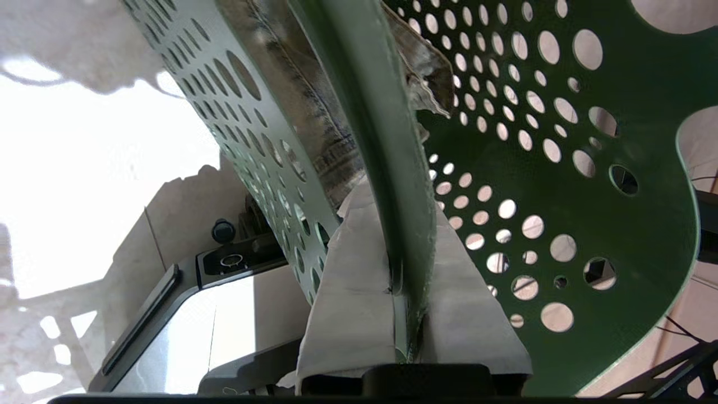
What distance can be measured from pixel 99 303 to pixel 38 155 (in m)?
0.20

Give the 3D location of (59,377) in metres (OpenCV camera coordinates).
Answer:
(-0.407, 0.232, 0.495)

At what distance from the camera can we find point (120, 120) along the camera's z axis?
1.370ft

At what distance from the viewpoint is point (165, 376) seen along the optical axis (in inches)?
13.49

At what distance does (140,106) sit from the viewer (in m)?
0.42

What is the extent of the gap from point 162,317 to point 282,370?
0.14 metres

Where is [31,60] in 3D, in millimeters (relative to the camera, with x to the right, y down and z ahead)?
(-324, -142, 362)

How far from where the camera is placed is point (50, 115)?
39.2 cm

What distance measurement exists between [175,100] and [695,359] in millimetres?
689

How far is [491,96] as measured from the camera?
9.65 inches

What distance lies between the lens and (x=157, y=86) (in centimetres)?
41.3

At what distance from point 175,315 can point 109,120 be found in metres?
0.24

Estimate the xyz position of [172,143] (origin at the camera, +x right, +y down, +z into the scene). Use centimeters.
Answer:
(-22.9, -7.6, 44.7)

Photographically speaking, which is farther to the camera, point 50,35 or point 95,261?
point 95,261

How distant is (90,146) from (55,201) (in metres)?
0.08

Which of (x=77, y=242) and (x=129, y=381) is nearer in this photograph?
(x=129, y=381)

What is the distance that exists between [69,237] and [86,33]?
0.782ft

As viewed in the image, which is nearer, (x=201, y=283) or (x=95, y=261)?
(x=201, y=283)

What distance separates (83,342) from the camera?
0.49 m

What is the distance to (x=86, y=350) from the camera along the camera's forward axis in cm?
49.7

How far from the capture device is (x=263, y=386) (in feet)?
1.31
